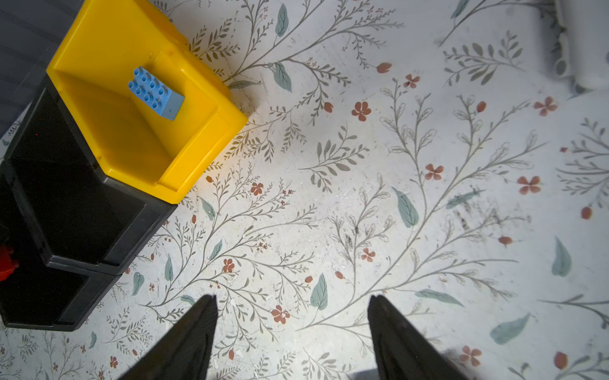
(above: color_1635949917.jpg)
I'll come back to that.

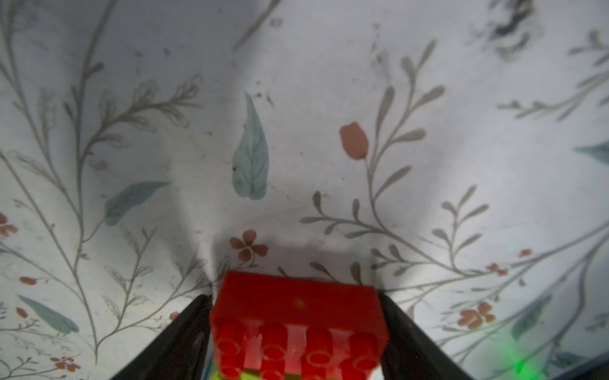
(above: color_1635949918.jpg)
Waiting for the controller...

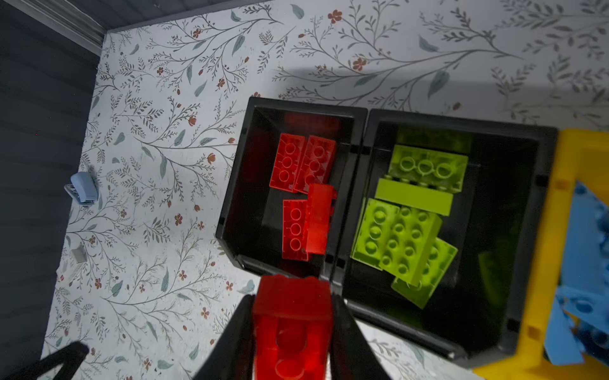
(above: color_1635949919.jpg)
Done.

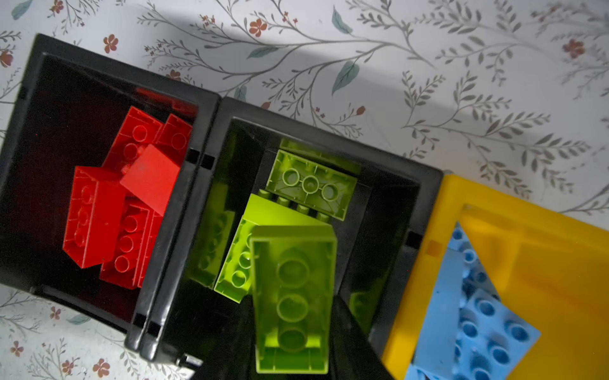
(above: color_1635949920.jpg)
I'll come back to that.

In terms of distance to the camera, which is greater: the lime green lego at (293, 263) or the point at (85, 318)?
point at (85, 318)
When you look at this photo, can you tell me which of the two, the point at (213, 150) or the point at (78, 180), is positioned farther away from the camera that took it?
point at (78, 180)
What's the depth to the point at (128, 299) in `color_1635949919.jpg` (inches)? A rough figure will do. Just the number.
14
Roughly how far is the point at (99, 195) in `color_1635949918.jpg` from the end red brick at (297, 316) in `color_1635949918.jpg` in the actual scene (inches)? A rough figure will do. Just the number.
3
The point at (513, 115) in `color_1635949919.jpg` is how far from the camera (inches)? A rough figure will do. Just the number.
8
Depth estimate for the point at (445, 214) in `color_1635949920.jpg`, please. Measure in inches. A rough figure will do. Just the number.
4
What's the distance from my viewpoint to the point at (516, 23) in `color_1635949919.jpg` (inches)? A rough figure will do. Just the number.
9
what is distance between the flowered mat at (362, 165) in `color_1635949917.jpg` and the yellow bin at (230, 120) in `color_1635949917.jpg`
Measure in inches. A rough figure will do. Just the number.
5
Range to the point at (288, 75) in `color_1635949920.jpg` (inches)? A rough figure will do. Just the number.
7
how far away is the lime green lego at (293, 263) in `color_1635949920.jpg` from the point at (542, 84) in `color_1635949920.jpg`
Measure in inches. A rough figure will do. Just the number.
10
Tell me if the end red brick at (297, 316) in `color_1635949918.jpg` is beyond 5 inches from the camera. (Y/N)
N
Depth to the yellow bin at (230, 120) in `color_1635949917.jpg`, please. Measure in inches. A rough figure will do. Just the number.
8
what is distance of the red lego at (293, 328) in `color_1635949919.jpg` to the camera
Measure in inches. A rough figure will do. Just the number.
3
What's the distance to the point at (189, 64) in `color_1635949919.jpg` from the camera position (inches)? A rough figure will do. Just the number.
14
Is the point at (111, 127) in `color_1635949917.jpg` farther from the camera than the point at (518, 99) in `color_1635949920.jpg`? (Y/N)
Y
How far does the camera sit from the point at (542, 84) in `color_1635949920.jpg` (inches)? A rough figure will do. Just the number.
7
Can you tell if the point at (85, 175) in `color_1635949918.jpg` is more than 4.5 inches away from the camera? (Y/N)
N
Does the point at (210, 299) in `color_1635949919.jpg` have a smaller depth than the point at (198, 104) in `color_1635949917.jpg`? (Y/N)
N
